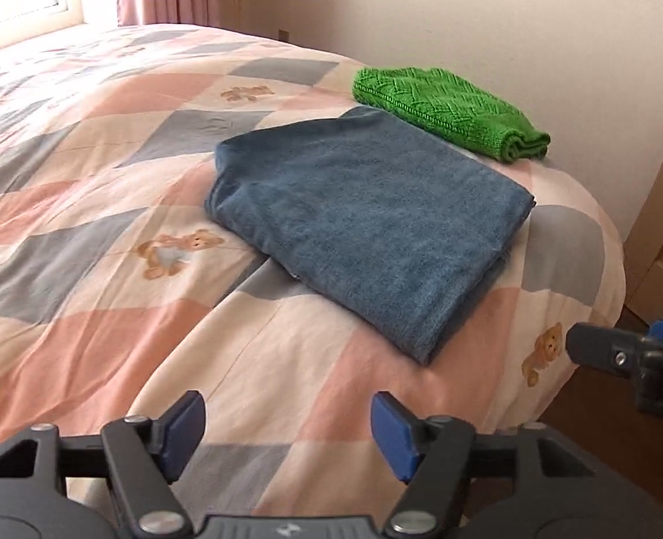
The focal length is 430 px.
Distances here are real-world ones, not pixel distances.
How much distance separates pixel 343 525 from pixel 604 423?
4.225 feet

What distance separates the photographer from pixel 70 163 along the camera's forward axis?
1.593ft

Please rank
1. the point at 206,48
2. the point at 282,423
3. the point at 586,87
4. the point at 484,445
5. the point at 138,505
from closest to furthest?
the point at 138,505, the point at 484,445, the point at 282,423, the point at 206,48, the point at 586,87

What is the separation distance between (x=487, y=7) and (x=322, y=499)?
165.4cm

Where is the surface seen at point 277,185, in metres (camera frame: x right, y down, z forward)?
(-0.048, -0.077, 0.392)

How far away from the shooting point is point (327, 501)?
0.734 ft

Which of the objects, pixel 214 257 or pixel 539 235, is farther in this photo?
pixel 539 235

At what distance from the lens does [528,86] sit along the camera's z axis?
137.5 centimetres

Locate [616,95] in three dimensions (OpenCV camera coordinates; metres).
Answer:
(0.946, -0.584, 1.132)

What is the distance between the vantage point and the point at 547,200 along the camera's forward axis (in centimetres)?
48.7

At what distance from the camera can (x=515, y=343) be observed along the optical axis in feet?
1.101

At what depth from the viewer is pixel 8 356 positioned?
9.99 inches

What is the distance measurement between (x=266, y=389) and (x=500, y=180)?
0.307 meters

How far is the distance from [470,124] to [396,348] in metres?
0.393

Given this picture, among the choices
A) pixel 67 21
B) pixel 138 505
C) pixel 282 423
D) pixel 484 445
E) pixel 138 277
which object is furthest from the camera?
pixel 67 21

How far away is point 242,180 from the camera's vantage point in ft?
1.295

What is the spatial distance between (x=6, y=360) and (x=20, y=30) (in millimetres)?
2693

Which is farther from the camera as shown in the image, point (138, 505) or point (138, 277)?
point (138, 277)

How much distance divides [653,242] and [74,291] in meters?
1.510

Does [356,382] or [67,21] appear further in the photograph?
[67,21]

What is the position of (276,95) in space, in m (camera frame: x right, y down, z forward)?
(-0.081, -0.274, 0.646)

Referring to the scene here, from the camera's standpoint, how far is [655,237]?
1124 mm

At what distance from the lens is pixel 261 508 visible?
0.207 metres
